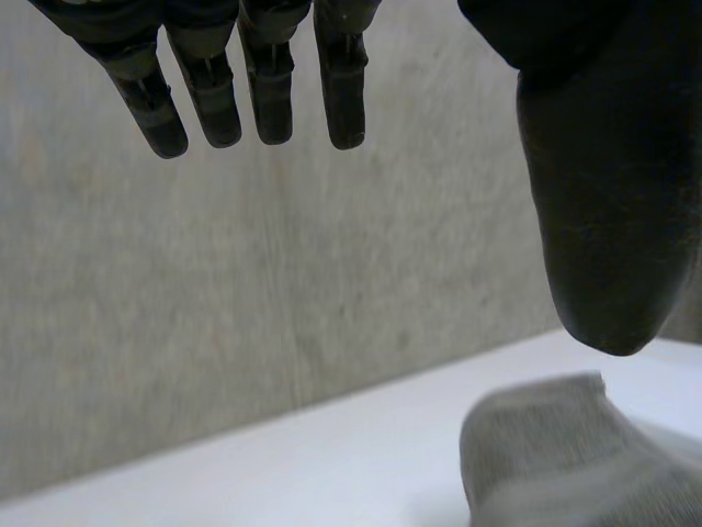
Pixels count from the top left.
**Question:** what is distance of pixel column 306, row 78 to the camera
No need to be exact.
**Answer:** 71 centimetres.

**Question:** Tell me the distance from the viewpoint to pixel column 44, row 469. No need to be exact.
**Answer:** 57 centimetres.

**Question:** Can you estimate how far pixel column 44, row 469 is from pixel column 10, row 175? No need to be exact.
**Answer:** 39 centimetres.

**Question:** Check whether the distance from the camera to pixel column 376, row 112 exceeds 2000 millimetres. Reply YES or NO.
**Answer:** NO.

